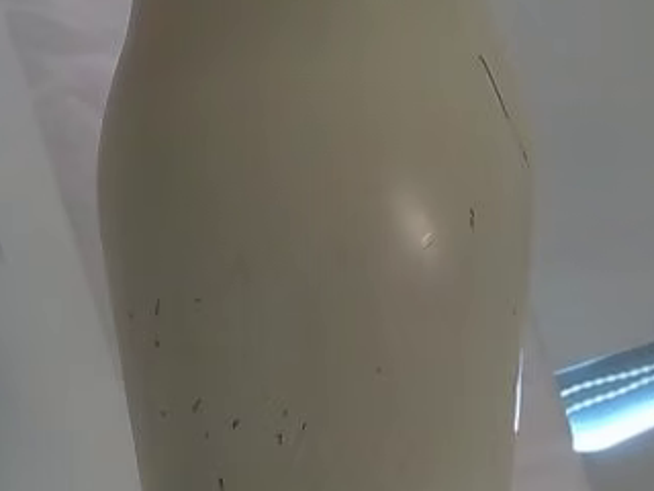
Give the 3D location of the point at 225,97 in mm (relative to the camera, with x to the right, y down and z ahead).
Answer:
(-12, -18, 99)

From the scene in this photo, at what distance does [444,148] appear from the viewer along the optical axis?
0.103 meters

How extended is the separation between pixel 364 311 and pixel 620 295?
0.779 meters

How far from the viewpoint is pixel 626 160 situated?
0.799 m

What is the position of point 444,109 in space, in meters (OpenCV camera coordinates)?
(0.015, -0.017, 0.103)

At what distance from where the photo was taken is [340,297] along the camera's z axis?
4.12 inches

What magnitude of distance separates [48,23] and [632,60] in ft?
1.733

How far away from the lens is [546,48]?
76.1 centimetres

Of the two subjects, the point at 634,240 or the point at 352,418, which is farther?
the point at 634,240

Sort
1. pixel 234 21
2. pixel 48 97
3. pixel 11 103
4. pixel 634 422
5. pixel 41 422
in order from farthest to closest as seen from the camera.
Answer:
pixel 634 422, pixel 48 97, pixel 11 103, pixel 41 422, pixel 234 21

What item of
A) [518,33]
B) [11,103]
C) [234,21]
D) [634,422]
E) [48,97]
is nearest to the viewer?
[234,21]

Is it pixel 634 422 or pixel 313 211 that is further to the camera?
pixel 634 422

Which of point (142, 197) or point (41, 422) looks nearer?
point (142, 197)

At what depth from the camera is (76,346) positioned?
0.475 metres

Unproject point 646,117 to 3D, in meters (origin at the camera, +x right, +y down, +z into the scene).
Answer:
(0.308, -0.123, 0.792)

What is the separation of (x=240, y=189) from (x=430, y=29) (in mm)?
31

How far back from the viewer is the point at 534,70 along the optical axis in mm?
764

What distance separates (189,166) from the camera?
10.2 cm

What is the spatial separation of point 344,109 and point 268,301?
2.7 cm

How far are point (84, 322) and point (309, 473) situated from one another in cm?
43.4

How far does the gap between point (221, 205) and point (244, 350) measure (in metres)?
0.021

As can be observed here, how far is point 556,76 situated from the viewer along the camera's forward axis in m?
0.768

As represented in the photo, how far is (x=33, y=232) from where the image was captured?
18.31 inches
